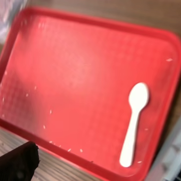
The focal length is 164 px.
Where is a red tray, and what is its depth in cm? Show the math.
Location: (76, 70)
Edges: (60, 156), (105, 19)
Span in the image = sqrt((105 - 60)^2 + (156 - 19)^2) = 144 px
True span: about 29.5 cm
Distance from the camera = focal length * true span / span in the image = 164 * 29.5 / 144 = 33.6 cm
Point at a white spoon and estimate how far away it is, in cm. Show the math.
Location: (134, 123)
Edges: (127, 166), (141, 82)
Span in the image = sqrt((141 - 127)^2 + (166 - 82)^2) = 85 px
True span: about 15.8 cm
Distance from the camera = focal length * true span / span in the image = 164 * 15.8 / 85 = 30.5 cm
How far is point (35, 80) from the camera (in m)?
0.376
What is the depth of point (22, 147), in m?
0.081
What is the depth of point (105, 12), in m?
0.354
